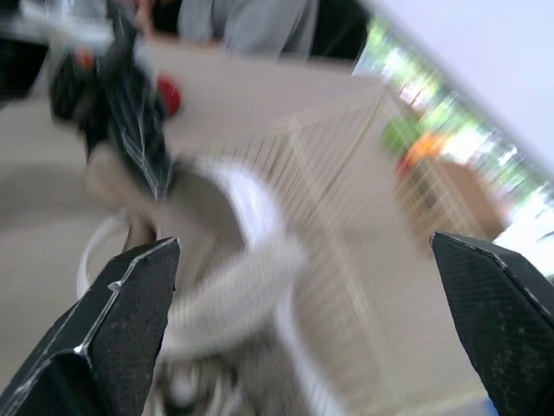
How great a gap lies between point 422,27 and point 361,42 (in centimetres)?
15.2

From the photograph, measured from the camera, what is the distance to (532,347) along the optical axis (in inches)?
2.41

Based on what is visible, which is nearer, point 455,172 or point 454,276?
point 454,276

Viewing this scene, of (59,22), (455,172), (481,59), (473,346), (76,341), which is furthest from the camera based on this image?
(481,59)

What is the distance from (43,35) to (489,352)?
0.234 m

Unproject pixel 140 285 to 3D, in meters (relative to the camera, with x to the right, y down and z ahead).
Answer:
(-0.030, 0.017, 0.076)

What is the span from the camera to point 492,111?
69.3 cm

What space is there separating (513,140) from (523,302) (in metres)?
0.758

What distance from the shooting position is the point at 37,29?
6.83 inches

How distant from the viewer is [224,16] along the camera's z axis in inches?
30.26

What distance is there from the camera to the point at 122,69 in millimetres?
188

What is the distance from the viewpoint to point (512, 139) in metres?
0.669

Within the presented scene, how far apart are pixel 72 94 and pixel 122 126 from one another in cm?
3.1

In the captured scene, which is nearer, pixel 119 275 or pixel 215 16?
pixel 119 275

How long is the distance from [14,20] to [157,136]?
0.086 m

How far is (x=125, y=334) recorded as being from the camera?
6.8cm

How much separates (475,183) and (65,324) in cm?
54.9

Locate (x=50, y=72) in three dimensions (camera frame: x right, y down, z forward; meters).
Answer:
(-0.126, -0.077, 0.187)

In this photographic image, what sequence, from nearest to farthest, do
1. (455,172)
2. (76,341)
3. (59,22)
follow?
(76,341) → (59,22) → (455,172)

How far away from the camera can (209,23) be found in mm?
810

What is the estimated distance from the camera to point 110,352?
63 mm

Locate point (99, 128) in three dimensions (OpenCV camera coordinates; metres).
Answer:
(-0.103, -0.048, 0.197)

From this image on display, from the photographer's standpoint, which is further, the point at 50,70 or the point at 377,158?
the point at 377,158
